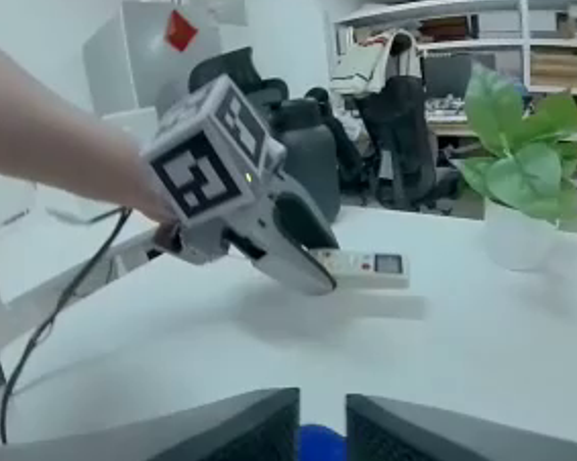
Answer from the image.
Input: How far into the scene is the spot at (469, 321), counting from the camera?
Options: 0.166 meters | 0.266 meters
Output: 0.266 meters
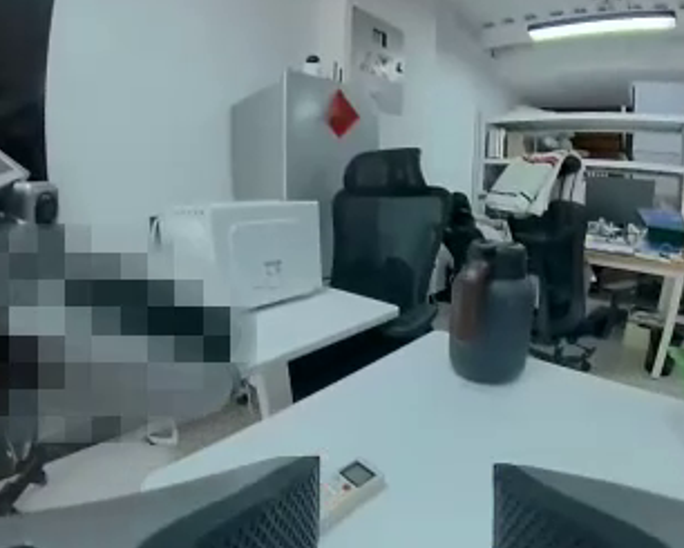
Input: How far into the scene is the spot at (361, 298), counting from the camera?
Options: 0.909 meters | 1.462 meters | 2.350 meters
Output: 0.909 meters
